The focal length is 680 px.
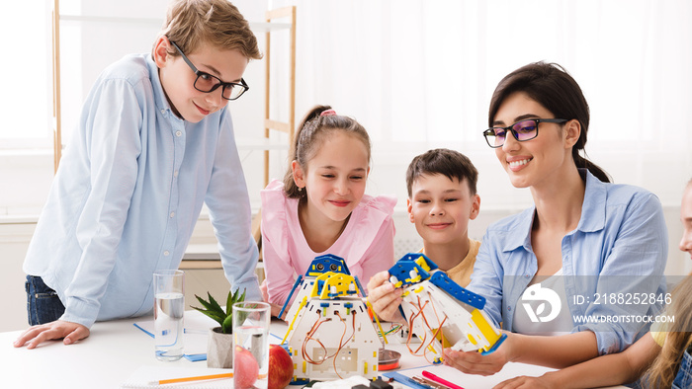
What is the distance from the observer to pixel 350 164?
2078mm

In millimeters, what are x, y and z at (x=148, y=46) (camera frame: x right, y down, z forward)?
(-977, -732, 3359)

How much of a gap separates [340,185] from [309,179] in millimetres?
135

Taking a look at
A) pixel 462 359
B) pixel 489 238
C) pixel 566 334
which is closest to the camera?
pixel 462 359

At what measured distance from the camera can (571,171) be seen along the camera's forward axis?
6.02 feet

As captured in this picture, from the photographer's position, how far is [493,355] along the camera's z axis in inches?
52.9

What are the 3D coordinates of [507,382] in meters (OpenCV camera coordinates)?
(0.32, 0.37, 1.34)

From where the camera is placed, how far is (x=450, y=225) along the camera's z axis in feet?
7.48

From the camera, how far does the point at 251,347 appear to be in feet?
4.06

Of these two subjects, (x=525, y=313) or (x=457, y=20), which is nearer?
(x=525, y=313)

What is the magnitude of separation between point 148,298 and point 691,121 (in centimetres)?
310

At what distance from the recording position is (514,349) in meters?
1.41

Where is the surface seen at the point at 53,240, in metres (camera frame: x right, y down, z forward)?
(-0.80, 0.13, 1.85)

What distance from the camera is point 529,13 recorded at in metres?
3.57

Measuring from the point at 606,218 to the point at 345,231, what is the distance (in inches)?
31.3

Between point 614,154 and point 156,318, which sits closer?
point 156,318

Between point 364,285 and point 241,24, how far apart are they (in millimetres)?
878

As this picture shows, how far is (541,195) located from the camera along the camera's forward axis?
6.02 feet

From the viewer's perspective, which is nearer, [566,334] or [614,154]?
[566,334]

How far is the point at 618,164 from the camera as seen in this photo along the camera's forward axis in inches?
144

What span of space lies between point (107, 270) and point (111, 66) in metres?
0.53

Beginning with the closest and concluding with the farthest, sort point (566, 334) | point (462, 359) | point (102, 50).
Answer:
point (462, 359), point (566, 334), point (102, 50)

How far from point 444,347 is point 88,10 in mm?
2696
